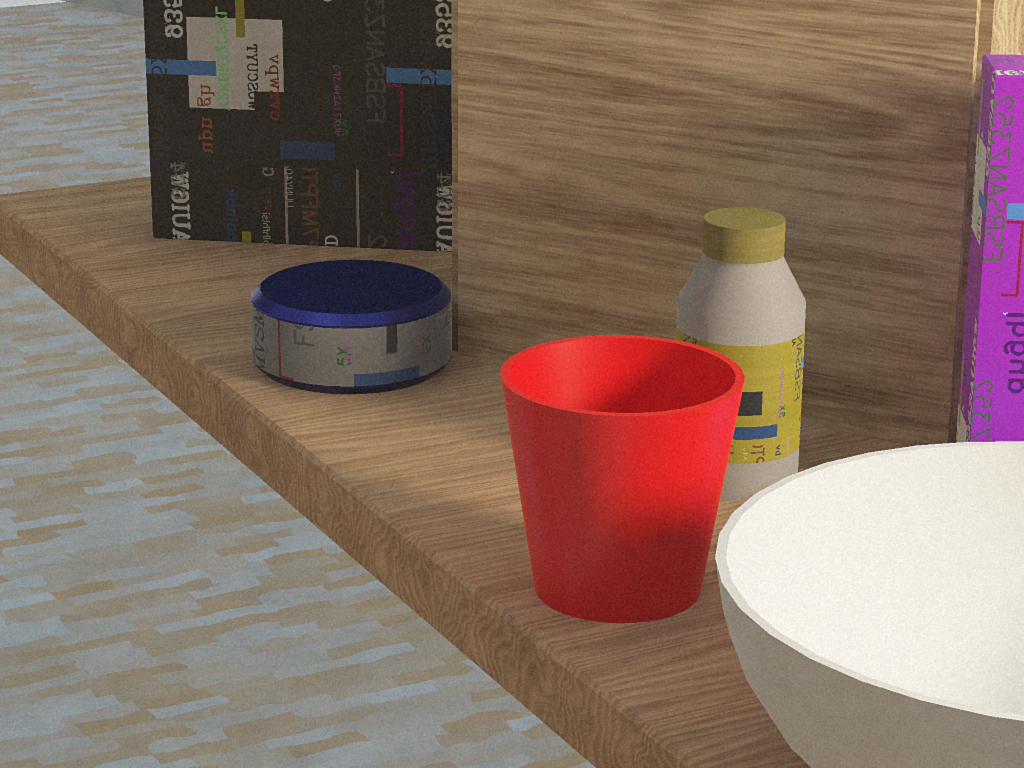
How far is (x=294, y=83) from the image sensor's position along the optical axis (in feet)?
4.05

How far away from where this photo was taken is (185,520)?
9.155 feet

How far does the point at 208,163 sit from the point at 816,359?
373mm

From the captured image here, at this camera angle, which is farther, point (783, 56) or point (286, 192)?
point (286, 192)

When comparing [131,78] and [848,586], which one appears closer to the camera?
[848,586]

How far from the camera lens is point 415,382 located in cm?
106.7

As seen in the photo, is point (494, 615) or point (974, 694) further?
point (494, 615)

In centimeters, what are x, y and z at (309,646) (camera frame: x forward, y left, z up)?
(249.3, 19.7, -25.6)

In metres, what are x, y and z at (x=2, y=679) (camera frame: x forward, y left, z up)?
(2.421, 0.482, -0.280)

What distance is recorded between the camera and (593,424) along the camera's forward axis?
0.81m

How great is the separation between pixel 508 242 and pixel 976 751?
1.589ft

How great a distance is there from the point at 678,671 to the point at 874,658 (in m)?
0.07

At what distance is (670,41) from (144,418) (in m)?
2.15

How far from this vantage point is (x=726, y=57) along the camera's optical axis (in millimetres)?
1000

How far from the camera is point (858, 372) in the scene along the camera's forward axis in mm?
1010

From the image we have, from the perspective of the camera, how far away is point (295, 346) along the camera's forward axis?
105.3 centimetres

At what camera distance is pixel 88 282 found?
3.979 feet
